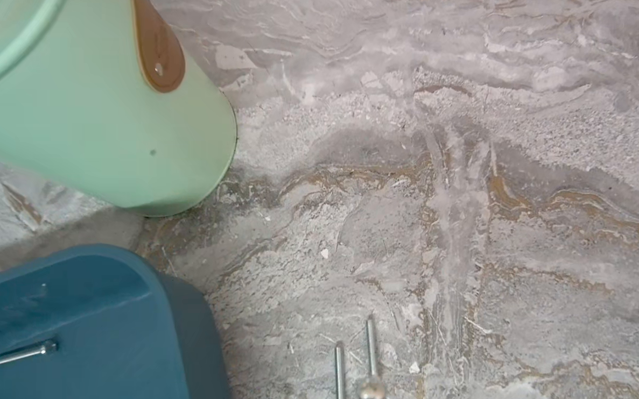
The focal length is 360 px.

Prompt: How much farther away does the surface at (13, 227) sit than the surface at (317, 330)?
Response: Approx. 8.0 cm

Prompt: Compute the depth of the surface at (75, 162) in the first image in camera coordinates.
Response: Approx. 19.9 cm

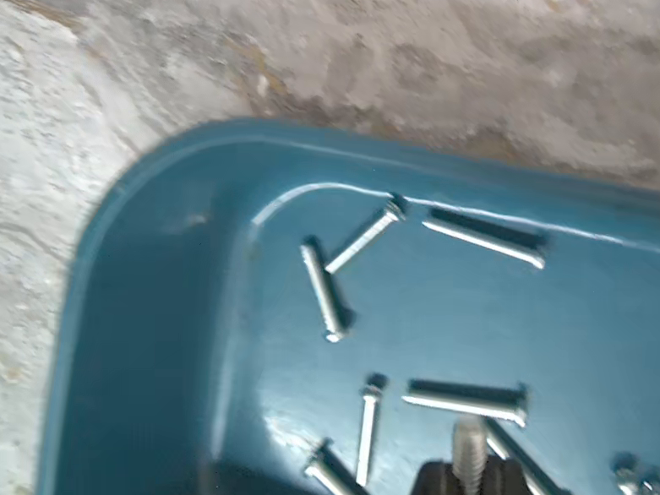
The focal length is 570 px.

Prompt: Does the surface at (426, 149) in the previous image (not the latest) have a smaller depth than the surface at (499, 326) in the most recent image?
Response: Nope

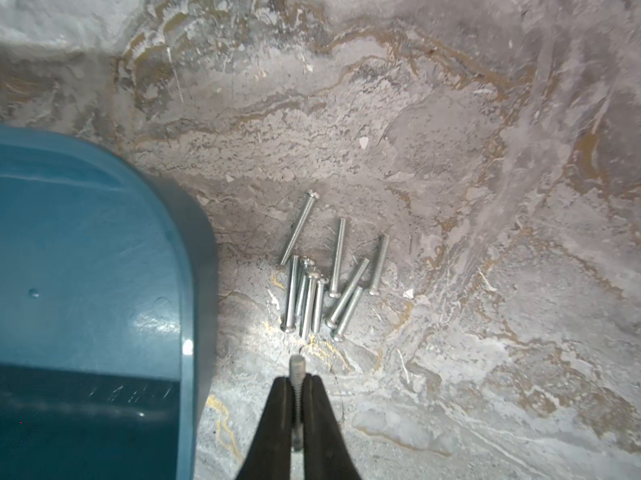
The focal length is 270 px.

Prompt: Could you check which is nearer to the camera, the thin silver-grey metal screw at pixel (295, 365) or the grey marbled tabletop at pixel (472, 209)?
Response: The thin silver-grey metal screw

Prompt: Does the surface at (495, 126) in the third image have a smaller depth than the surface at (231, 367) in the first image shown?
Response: Yep

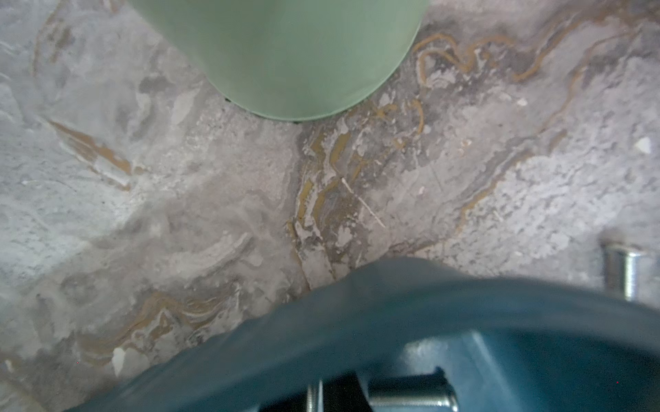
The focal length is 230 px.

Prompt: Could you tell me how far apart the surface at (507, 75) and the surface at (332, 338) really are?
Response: Approx. 11.7 cm

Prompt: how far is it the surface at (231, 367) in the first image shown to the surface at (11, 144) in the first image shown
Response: Approx. 15.5 cm

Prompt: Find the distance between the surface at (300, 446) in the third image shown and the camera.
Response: Approx. 8.6 cm

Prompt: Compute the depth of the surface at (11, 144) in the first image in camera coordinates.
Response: Approx. 17.7 cm

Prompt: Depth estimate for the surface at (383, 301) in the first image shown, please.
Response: Approx. 22.5 cm

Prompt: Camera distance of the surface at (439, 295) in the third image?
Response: Approx. 16.7 cm

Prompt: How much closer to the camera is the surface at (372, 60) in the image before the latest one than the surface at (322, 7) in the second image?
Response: 6.4 cm

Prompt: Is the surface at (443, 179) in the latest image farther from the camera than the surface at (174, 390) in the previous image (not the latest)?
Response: Nope

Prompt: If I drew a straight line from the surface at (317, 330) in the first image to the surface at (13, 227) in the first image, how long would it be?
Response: Approx. 24.5 cm

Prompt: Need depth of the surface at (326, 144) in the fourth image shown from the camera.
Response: Approx. 9.9 cm

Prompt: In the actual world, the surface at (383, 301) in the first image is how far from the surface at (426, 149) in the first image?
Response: Approx. 10.2 cm

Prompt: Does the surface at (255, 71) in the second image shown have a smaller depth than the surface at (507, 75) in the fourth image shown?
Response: Nope

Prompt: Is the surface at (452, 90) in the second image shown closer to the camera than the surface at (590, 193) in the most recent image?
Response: Nope

